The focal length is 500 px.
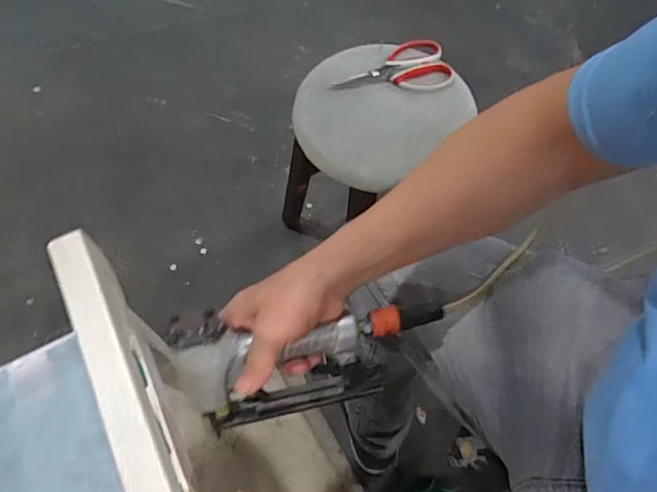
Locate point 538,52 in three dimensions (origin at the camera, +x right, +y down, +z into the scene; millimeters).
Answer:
(688, -631, 1622)

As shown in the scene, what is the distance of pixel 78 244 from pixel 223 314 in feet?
0.46

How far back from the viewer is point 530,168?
400mm

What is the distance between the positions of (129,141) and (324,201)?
0.49 m

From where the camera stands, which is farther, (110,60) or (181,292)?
(110,60)

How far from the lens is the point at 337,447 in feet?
3.02

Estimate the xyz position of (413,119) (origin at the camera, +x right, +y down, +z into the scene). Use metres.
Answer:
(0.125, -0.187, 0.732)

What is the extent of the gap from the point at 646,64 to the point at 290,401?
405 millimetres

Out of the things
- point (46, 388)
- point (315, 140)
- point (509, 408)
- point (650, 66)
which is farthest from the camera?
point (315, 140)

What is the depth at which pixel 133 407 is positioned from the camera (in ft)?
1.22

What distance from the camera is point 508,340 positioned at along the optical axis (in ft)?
1.55

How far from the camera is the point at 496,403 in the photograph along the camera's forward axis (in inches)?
18.61

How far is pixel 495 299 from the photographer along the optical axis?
496 mm

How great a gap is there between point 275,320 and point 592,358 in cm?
27.9

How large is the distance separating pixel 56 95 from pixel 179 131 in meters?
0.37

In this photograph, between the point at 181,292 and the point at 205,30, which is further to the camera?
the point at 205,30

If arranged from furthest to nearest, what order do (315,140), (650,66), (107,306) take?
(315,140), (107,306), (650,66)

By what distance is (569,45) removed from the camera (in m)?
1.61

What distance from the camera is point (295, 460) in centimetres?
91.9

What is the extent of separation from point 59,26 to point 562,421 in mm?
1686

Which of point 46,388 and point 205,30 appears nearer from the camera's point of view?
point 46,388

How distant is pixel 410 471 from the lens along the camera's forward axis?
859mm

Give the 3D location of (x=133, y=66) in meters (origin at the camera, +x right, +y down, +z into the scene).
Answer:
(-0.524, -0.483, 1.332)
